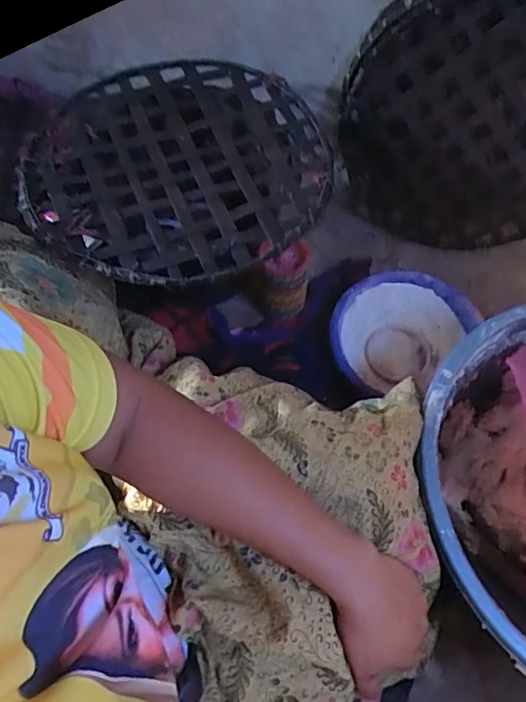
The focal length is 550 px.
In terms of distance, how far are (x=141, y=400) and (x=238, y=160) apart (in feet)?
1.302

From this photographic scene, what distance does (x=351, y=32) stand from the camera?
0.669m

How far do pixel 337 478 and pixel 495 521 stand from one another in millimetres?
251

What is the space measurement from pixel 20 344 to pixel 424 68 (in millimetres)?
649

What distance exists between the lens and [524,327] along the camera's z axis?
24.71 inches

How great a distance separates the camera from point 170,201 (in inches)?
24.71

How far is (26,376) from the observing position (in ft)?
0.970

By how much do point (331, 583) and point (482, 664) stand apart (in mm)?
330

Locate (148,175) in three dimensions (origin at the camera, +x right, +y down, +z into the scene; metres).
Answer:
(-0.134, -0.205, 0.640)

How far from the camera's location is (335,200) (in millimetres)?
901

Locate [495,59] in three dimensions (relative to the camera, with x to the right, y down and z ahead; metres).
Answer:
(0.302, -0.379, 0.711)

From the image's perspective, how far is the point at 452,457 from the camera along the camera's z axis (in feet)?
2.228

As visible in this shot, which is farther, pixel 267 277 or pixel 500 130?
pixel 500 130

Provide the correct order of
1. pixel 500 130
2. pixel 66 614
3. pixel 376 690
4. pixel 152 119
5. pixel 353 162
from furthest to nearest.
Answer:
pixel 353 162, pixel 500 130, pixel 152 119, pixel 376 690, pixel 66 614

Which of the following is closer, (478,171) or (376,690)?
(376,690)

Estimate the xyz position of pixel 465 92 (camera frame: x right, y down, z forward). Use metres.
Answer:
(0.280, -0.357, 0.754)

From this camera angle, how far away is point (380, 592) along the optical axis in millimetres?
395

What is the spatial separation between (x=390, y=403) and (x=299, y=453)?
13.7 cm

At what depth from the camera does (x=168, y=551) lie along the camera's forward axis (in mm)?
447

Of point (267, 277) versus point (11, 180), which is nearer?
point (267, 277)

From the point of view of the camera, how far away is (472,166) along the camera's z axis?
828mm

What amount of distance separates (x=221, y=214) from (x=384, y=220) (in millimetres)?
392

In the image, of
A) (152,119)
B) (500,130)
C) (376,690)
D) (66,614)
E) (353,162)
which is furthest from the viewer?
(353,162)
